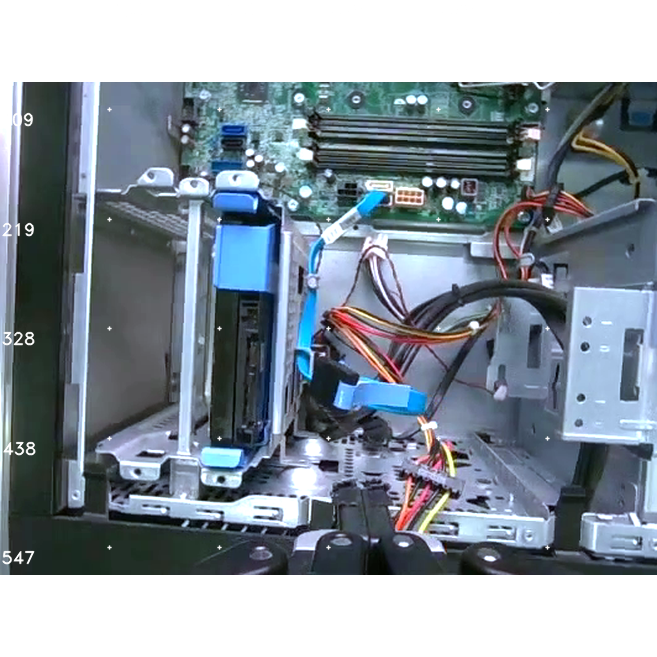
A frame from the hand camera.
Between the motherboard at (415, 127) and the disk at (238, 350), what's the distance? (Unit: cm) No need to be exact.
~21 cm.

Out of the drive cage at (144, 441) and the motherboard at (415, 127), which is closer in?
The drive cage.

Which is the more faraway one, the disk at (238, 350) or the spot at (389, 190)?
The spot at (389, 190).

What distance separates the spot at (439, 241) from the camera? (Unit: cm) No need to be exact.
~35 cm.

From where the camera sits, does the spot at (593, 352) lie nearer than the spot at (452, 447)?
Yep.

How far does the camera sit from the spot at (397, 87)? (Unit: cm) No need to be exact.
~34 cm.

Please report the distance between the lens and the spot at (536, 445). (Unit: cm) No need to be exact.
~31 cm.

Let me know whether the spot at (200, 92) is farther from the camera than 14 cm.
Yep.

